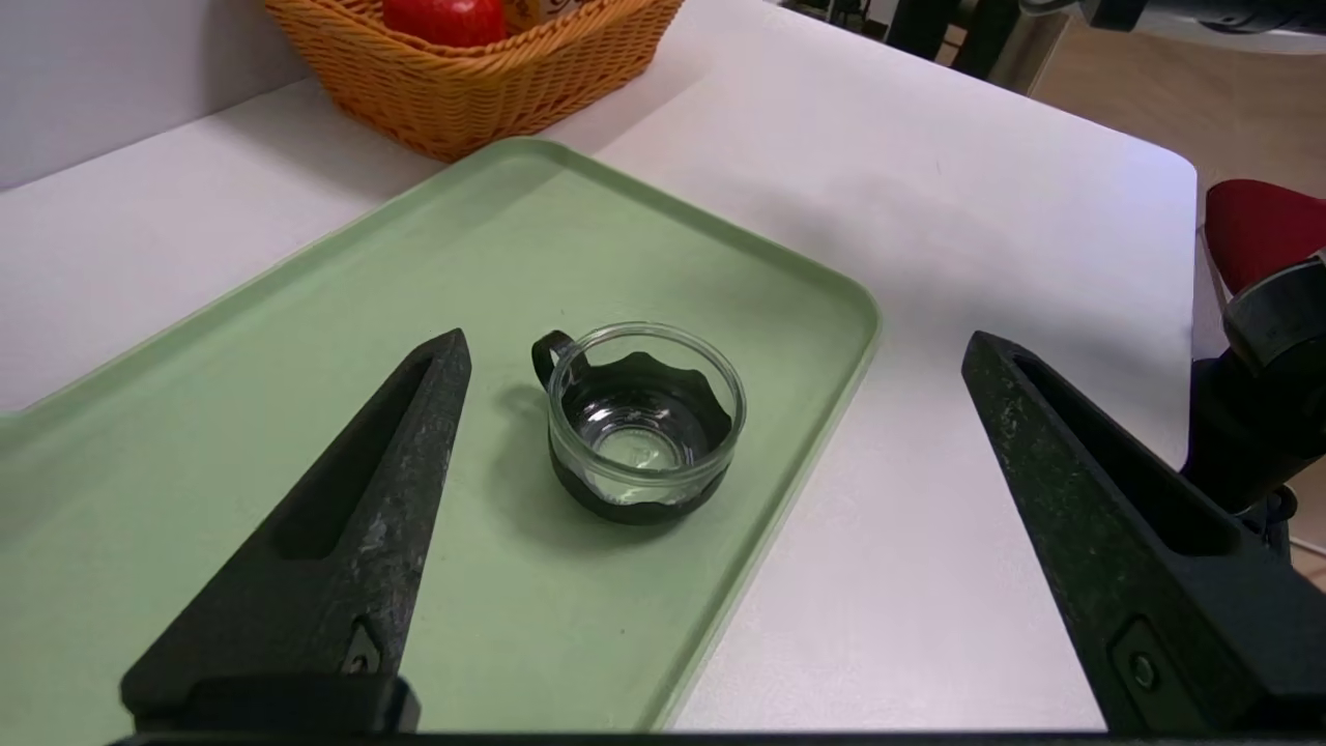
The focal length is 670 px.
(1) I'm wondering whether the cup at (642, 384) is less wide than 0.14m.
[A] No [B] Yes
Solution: B
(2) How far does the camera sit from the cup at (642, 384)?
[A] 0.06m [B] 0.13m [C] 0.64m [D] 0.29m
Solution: D
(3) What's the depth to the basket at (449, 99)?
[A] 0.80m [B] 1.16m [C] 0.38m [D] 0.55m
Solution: C
